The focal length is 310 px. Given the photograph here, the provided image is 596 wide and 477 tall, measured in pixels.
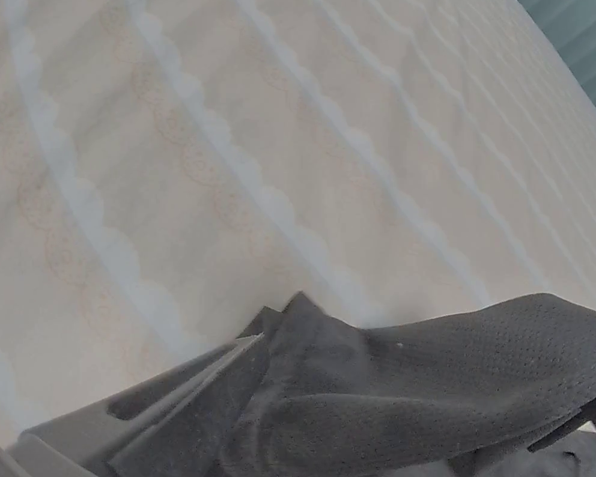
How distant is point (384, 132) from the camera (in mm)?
216

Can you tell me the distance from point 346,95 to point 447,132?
0.104 m

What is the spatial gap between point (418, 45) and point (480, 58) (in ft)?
0.476

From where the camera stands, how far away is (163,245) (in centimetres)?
14.9

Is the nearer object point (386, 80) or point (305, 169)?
point (305, 169)

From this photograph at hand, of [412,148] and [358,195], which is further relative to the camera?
[412,148]

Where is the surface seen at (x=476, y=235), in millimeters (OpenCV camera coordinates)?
(140, 1, 222)

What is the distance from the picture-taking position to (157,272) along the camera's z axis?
14.5 cm

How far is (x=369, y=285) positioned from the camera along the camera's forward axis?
0.584 ft

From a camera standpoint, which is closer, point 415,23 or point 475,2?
point 415,23

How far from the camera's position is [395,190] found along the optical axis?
20.5cm

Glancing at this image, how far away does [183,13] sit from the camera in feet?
0.592

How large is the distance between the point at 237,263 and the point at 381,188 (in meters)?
0.104

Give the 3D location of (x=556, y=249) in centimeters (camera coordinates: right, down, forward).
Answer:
(27.7, 2.2, 26.6)

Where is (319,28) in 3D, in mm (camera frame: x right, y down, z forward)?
(8, -169, 223)

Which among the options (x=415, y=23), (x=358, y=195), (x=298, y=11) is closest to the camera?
(x=358, y=195)

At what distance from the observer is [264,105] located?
0.611 ft

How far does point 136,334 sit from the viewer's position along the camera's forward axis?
135 mm

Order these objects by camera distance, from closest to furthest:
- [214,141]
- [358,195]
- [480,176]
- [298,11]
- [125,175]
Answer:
[125,175] < [214,141] < [358,195] < [298,11] < [480,176]

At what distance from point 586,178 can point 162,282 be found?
1.990 ft

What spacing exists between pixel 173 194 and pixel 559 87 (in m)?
0.787

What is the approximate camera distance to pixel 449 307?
19.3 cm

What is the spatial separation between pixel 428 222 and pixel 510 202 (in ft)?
0.405
